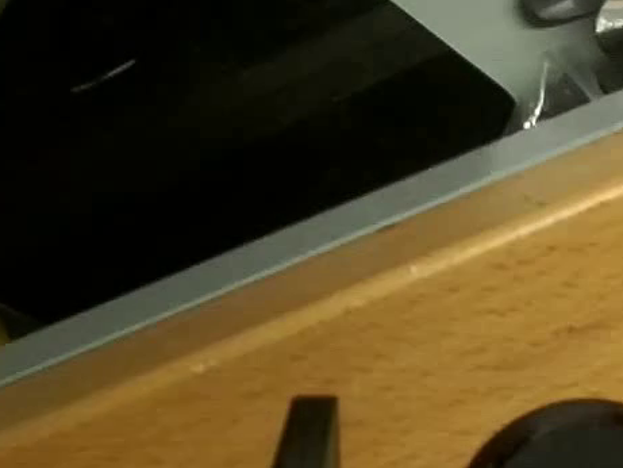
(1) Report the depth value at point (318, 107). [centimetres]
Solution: 32.9 cm.
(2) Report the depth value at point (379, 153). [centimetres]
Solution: 33.8 cm.
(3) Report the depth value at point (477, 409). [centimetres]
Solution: 22.8 cm.
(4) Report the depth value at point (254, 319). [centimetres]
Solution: 22.9 cm.
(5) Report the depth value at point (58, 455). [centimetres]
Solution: 22.4 cm.
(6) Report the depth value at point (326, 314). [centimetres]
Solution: 22.0 cm.
